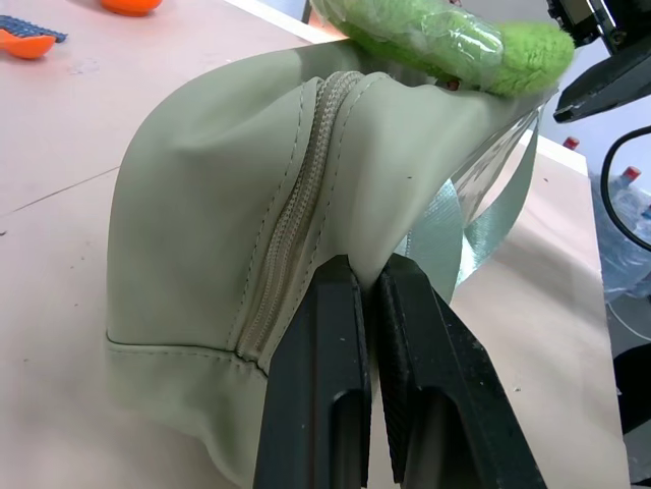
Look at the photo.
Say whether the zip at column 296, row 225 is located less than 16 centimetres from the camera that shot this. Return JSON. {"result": true}
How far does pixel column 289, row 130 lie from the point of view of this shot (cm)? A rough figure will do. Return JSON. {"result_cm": 10}
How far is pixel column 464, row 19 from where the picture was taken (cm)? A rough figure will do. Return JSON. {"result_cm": 10}
